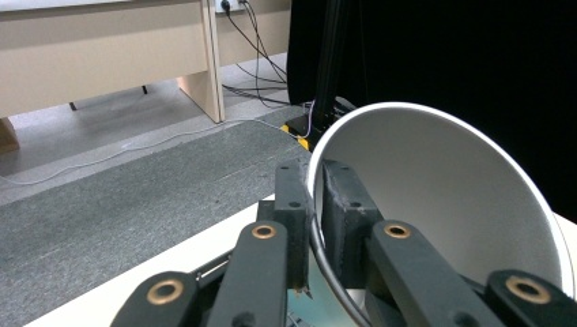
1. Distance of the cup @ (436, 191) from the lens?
170 mm
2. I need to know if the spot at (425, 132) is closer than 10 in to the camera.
Yep
